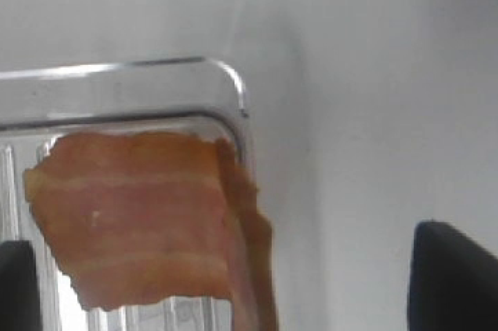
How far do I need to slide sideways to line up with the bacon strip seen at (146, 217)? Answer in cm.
Left: 1.6 centimetres.
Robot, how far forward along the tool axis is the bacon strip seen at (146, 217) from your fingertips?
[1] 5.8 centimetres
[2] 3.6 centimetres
[1]
